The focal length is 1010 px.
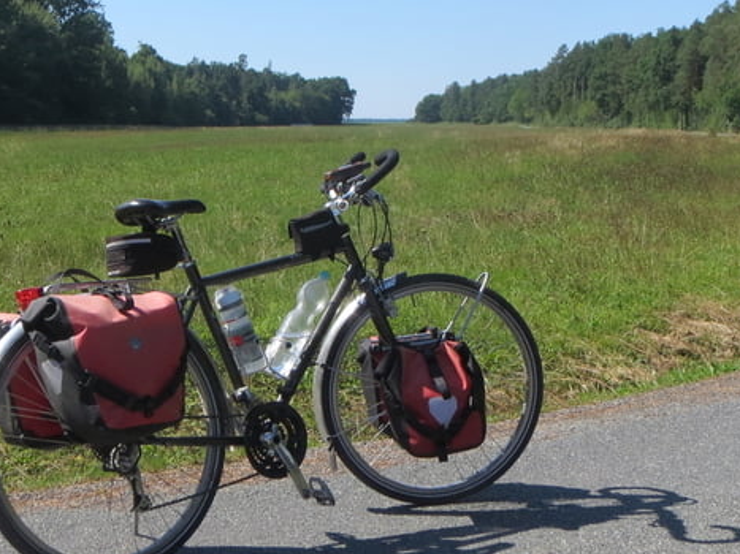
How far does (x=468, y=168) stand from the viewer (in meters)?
24.1

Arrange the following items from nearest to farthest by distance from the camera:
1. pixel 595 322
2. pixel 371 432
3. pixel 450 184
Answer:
pixel 371 432, pixel 595 322, pixel 450 184

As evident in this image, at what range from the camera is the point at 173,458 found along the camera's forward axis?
12.5 feet

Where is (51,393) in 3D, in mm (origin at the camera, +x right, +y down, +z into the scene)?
(-1017, 371, 3196)

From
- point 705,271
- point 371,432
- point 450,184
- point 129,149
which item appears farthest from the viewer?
point 129,149

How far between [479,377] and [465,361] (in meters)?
0.08

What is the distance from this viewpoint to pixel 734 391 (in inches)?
229

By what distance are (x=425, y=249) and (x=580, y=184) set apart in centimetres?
985

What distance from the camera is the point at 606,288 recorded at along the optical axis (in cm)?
877

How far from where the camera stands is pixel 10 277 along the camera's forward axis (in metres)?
9.40

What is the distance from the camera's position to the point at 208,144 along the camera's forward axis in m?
43.3

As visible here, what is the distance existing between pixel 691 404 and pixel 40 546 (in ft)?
12.0

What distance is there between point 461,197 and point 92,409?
1503 centimetres

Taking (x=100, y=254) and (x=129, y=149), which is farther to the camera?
(x=129, y=149)

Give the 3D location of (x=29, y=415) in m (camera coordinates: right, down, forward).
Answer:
(-1.12, 0.46, 3.29)

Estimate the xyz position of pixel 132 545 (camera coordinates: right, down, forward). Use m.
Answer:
(-0.82, 0.93, 3.50)

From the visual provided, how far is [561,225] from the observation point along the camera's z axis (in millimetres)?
13908

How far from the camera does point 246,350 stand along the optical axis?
3740 mm

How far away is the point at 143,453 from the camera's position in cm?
434

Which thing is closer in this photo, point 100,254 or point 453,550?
point 453,550

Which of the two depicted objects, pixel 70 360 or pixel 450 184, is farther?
pixel 450 184

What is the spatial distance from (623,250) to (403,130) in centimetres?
3542

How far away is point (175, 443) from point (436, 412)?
40.2 inches
